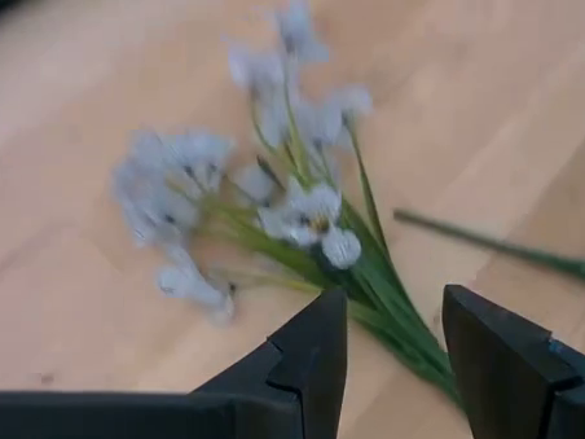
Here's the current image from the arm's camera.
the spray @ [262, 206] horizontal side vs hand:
left
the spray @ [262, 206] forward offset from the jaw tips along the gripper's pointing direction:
12 cm
